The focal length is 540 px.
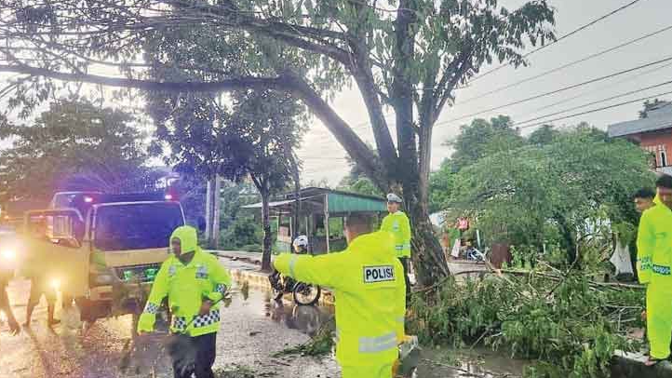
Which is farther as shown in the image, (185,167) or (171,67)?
(185,167)

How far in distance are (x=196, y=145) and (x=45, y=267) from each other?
6547mm

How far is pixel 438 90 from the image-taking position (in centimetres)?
958

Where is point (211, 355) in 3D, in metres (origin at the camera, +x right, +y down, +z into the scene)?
(-1.06, 1.43, 4.75)

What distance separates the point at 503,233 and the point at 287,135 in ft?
23.8

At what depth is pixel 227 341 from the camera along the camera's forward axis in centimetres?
840

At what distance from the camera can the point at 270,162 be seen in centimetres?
1740

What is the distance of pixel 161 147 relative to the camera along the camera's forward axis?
672 inches

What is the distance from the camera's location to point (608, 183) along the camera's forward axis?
47.0 ft

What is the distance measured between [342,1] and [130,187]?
26844mm

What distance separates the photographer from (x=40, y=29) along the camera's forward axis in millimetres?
8431

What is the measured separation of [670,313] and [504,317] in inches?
92.1

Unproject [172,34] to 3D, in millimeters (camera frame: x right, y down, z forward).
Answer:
(-3049, -2896, 10356)

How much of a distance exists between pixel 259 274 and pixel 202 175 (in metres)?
3.72

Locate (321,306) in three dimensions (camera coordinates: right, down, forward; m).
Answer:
(-0.29, 2.49, 11.52)

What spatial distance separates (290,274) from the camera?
3.42 m

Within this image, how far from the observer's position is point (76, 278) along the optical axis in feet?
35.0

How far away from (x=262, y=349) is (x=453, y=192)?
36.1 ft

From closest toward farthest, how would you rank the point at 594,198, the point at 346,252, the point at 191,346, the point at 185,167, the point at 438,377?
1. the point at 346,252
2. the point at 191,346
3. the point at 438,377
4. the point at 594,198
5. the point at 185,167

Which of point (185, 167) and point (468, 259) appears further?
point (468, 259)

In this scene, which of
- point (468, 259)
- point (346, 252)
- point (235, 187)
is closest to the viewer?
point (346, 252)

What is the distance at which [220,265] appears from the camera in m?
4.94

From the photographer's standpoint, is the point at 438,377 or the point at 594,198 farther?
the point at 594,198
